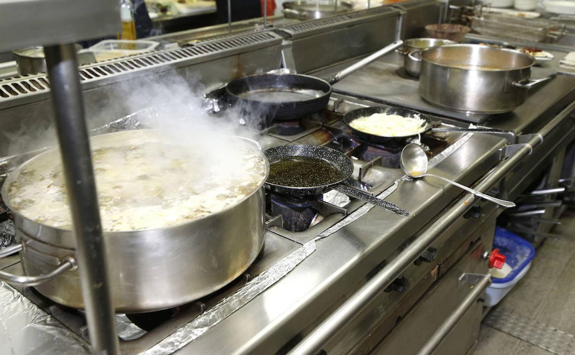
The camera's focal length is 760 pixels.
Give an estimate of the overall length of the boiling food in pot seen at (139, 182). Round it. Use a full sentence.
From one end to the other, the boiling food in pot seen at (139, 182) is roughly 48 cm.
Where along the depth axis is the long metal spoon, counting from the camera? Round it. Use a full sentence.
Relative to the camera, the long metal spoon sits at a depth of 181 cm.
I'm wondering how far the long metal spoon seen at (420, 167) is from the black frying pan with oil seen at (291, 91). Round it. Reply in plain English.
Straight-line distance, the black frying pan with oil seen at (291, 91) to the long metal spoon seen at (420, 167): 54 cm.
